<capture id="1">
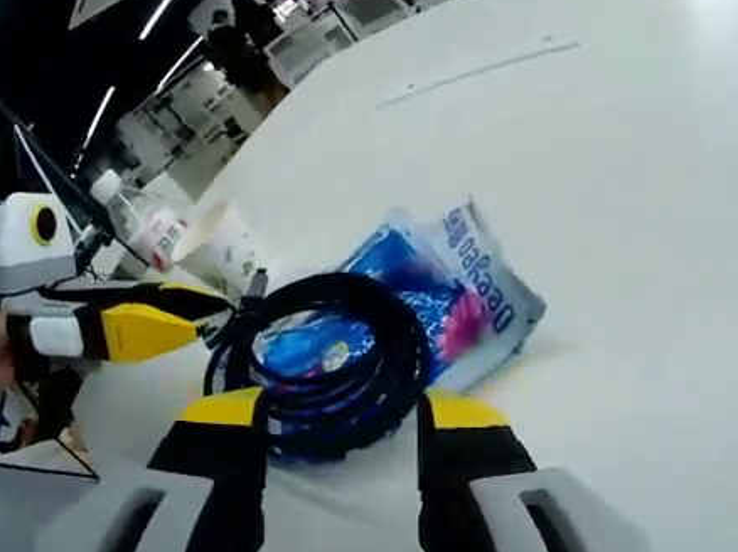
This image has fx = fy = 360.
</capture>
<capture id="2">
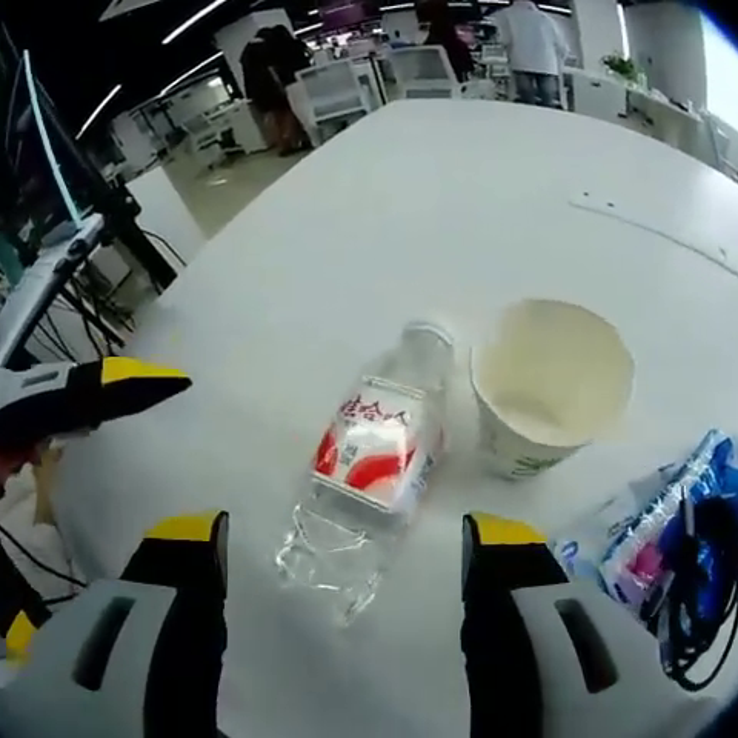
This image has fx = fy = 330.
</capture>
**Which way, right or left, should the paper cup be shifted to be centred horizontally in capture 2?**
left

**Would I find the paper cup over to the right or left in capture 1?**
left

